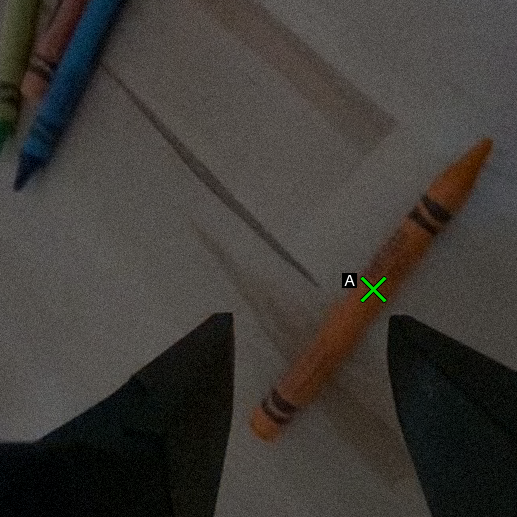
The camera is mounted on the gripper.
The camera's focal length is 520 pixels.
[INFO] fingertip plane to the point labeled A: 18 mm
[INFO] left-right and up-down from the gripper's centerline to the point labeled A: Right by 16 mm, up by 3 mm
